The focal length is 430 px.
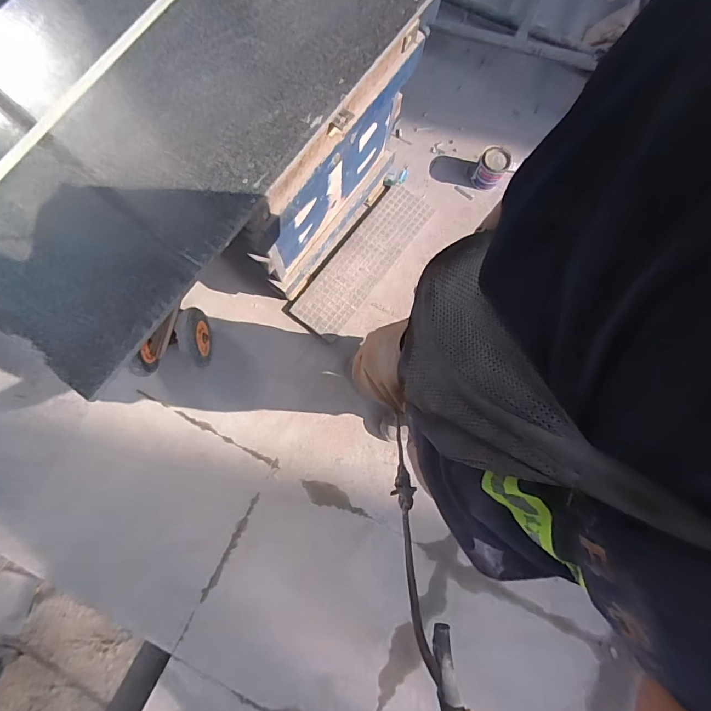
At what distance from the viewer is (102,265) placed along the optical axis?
686mm

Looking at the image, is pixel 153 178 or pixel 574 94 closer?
pixel 153 178

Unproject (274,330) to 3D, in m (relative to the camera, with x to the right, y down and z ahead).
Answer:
(-0.267, -0.086, 1.413)

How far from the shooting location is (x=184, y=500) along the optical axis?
1.31 m

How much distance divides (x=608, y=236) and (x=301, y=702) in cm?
150.3

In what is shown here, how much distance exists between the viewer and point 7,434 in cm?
130.7

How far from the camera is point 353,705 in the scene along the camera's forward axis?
4.226 feet

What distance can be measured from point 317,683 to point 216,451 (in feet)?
2.32

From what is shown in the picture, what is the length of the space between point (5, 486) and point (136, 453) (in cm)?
39.5

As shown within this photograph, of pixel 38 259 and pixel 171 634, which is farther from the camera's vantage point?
pixel 171 634

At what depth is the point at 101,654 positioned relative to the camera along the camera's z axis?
133.4 cm

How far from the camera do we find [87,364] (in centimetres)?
66.3

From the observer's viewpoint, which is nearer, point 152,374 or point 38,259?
point 38,259

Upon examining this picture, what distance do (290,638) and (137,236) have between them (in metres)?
1.19

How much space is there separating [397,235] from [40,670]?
1681mm

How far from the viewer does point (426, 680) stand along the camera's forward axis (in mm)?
1308

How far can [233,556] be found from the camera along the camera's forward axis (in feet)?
4.33

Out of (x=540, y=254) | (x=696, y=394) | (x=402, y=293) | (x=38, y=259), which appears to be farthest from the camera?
(x=402, y=293)

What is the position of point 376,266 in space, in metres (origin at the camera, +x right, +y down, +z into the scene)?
(0.067, -0.296, 1.391)

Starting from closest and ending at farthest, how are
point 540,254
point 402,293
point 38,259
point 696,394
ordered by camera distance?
point 696,394
point 540,254
point 38,259
point 402,293

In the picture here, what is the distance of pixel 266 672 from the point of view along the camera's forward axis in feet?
4.20

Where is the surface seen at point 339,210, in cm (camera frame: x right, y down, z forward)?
(-4.6, -40.4, 116.1)

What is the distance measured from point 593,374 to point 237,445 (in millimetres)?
1259
